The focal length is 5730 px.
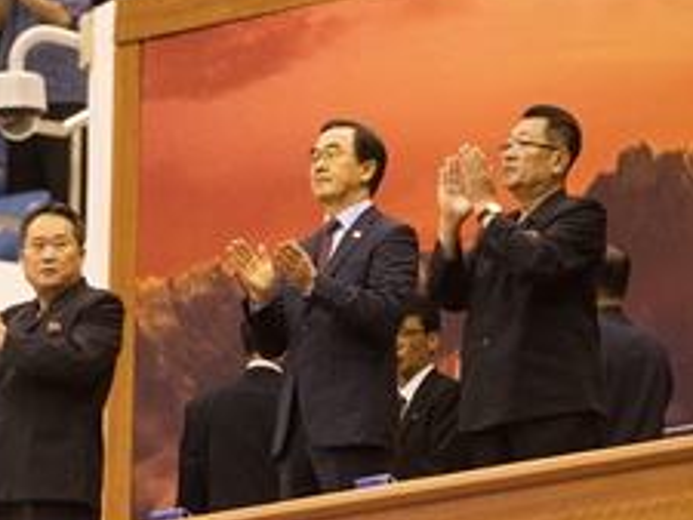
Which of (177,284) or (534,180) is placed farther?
(177,284)

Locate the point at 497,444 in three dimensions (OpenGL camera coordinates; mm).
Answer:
(346, -423, -13128)

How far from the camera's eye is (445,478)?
12.7 m

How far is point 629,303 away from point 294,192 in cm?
147

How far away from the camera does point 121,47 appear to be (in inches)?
678

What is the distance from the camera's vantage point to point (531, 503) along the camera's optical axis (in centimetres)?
1247

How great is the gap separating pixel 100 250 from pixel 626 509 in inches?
199

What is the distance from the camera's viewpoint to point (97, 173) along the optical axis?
56.7 feet

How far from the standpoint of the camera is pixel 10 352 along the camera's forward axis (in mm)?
14022

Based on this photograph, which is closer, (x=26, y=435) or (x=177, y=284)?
(x=26, y=435)

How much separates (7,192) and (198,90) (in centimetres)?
358

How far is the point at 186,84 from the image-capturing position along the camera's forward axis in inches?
670

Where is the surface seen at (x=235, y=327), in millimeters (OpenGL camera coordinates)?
(-323, -197, -16663)

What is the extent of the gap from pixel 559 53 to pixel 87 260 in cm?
190

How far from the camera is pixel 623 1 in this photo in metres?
15.8

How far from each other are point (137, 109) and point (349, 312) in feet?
13.2

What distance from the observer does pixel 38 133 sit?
2010cm

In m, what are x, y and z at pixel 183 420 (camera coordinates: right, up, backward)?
(-0.45, -0.44, -15.76)

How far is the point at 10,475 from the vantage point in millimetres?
14208

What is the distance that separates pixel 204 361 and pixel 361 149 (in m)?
3.06

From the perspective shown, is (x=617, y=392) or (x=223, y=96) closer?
(x=617, y=392)
